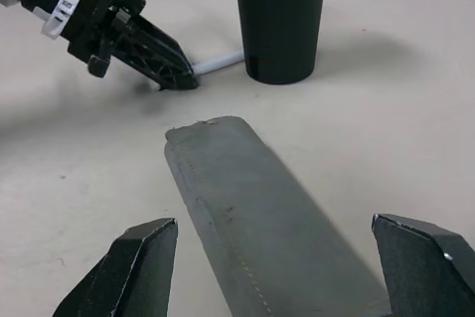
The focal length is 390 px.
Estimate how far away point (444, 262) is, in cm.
7.1
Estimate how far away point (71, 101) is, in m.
0.323
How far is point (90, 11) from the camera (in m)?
0.261
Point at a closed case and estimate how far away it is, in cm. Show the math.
Pixel: (264, 238)
Endpoints: (212, 267), (327, 216)
Apparent size = sqrt((327 - 212)^2 + (267 - 216)^2) = 126 px
Real size ≈ 5.5 cm
Distance from the camera = focal length * real size / apparent size = 390 * 5.5 / 126 = 17.0 cm
